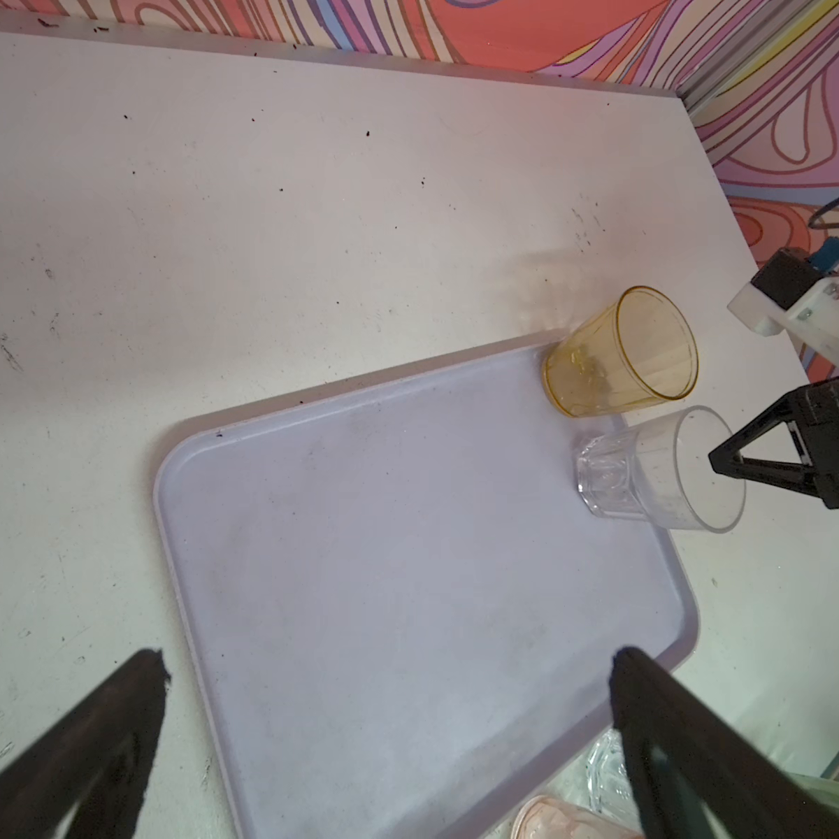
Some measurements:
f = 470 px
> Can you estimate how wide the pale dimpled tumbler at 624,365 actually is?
7.2 cm
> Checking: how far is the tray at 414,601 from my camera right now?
31.3 cm
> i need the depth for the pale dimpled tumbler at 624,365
32.5 cm
